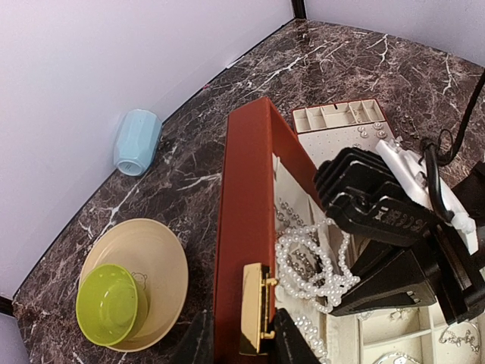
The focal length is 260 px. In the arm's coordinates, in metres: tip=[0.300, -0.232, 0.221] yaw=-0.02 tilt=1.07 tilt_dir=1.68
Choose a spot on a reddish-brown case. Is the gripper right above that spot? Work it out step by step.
Reddish-brown case: at (258, 132)
Where the gripper would land: (242, 320)
Offset right in the image ≈ 0.013 m
Offset up in the image ≈ 0.088 m
Image right, in the arm's axes = (cos(yaw), sin(yaw)) = (cos(-0.02), sin(-0.02)) = (1.000, -0.020)
Image up, in the arm's axes = (-sin(yaw), cos(yaw)) = (0.020, 1.000)
Move = offset right · image right + offset up · image up = 0.013 · (1.000, -0.020) + 0.088 · (0.020, 1.000) = (0.015, 0.088) m
Target = tip + move = (0.300, -0.232) + (0.015, 0.088) = (0.315, -0.144) m
Distance to move = √(0.015² + 0.088²) = 0.089 m
Lined up (within 0.02 m)? 0.089 ≥ 0.02, so no
